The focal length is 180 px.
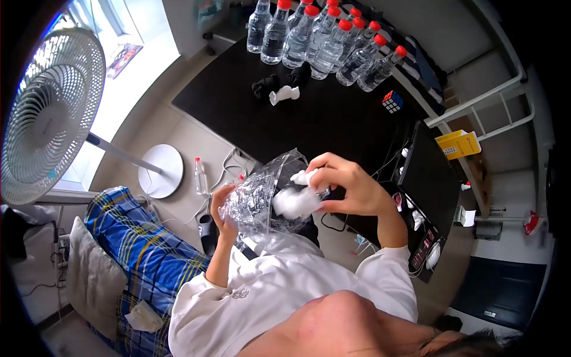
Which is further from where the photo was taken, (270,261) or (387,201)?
(270,261)

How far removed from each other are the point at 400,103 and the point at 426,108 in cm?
113.0

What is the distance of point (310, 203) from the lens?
262 millimetres

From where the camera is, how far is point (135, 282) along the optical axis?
53.1 cm

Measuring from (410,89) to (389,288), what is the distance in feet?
4.872

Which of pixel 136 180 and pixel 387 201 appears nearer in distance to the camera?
pixel 387 201

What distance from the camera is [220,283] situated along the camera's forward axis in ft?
1.393

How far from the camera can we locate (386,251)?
0.383 meters

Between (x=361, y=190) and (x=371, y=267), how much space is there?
255 mm

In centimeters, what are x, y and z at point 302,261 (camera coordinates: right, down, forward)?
(6.7, 21.5, 52.2)

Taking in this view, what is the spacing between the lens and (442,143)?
514 mm

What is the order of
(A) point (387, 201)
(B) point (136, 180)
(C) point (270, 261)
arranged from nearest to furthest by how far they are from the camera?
(A) point (387, 201) → (C) point (270, 261) → (B) point (136, 180)

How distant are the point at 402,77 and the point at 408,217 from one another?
116.7cm

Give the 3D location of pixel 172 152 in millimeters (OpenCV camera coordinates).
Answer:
(-699, -243, 1023)

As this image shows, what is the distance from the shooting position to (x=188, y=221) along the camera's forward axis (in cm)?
105.9

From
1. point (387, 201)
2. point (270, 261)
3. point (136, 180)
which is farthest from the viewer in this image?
point (136, 180)

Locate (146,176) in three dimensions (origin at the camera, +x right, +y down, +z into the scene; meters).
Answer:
(-0.885, -0.090, 0.972)

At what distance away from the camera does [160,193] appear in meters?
1.007

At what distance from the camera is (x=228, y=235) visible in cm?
38.9

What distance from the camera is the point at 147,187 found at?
3.247 feet

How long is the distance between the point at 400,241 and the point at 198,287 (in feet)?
1.696

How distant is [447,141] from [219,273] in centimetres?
93.8
